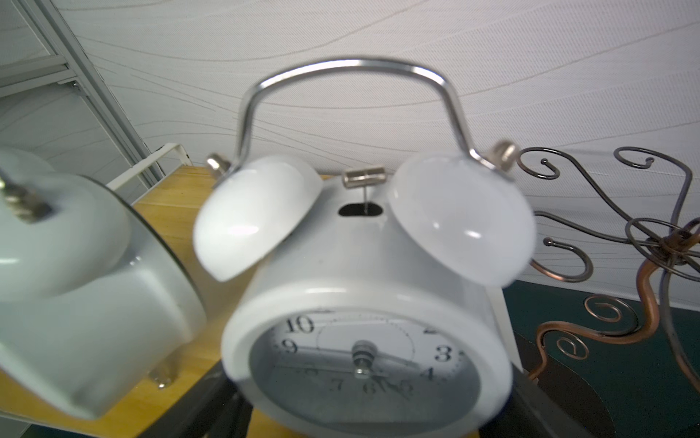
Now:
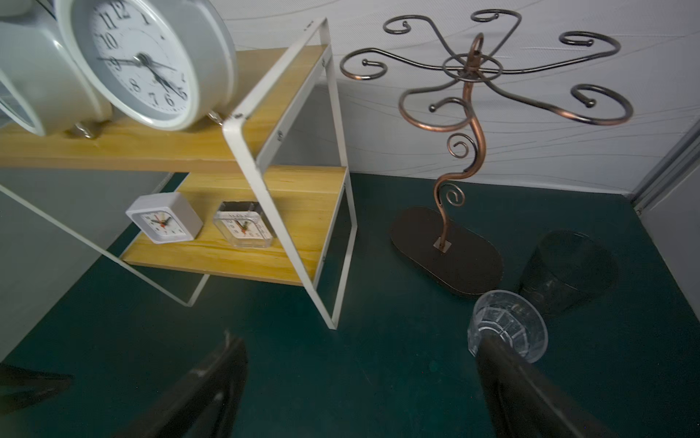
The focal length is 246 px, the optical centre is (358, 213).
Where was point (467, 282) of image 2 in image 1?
out of view
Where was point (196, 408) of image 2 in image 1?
on the gripper
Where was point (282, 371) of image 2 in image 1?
out of view
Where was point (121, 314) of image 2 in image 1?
out of view
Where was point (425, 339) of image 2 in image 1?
out of view
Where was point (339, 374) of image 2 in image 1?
out of view
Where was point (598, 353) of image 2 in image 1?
out of view
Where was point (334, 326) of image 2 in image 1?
out of view
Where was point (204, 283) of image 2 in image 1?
hidden
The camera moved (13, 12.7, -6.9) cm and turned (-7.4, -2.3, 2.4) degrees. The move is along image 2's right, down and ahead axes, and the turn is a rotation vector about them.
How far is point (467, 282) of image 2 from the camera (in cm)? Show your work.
In image 1: out of view, so can't triangulate
Estimated depth ≈ 42.8 cm
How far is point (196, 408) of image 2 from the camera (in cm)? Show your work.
In image 1: it moves with the camera, so can't triangulate
Estimated depth ≈ 6.7 cm
